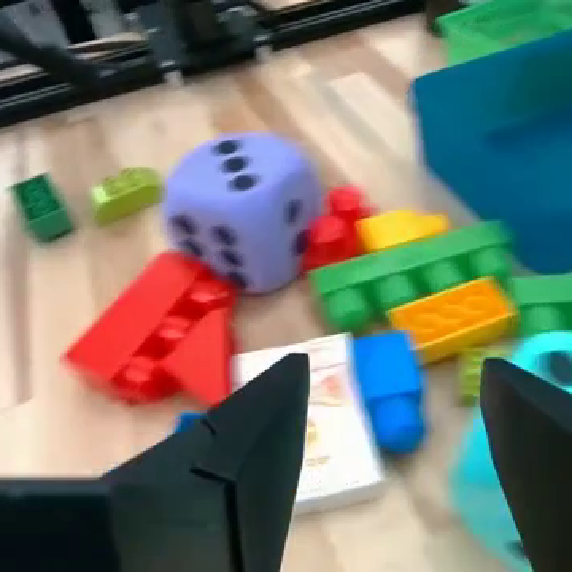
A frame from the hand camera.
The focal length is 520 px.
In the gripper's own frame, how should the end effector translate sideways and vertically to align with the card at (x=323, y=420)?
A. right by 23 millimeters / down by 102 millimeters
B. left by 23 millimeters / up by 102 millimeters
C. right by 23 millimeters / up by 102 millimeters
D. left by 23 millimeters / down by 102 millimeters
D. left by 23 millimeters / down by 102 millimeters
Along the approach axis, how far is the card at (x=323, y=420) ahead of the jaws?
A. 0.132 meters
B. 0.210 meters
A. 0.132 meters
